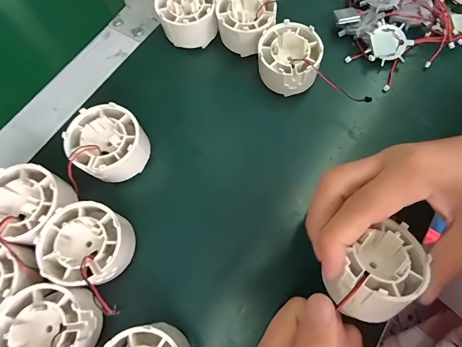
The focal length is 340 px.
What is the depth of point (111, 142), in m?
0.239
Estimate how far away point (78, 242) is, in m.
0.212
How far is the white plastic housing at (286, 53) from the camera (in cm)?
28.8
